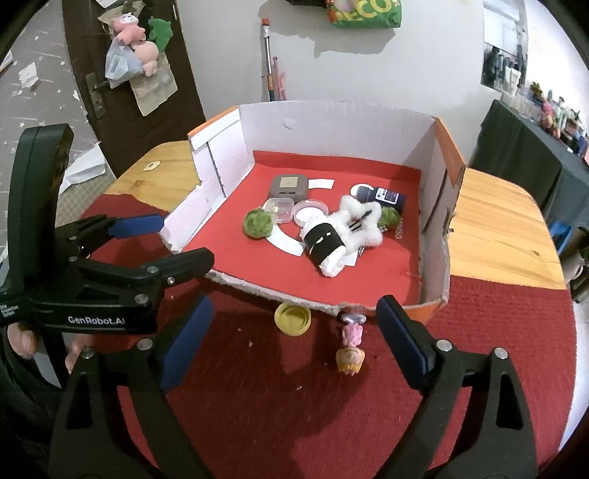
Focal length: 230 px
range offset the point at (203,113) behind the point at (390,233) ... 119.0 cm
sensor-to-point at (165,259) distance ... 12.2 cm
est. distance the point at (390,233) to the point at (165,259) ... 21.7 cm
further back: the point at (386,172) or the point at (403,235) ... The point at (386,172)
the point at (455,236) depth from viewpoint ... 22.8 cm
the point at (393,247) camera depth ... 22.1 cm
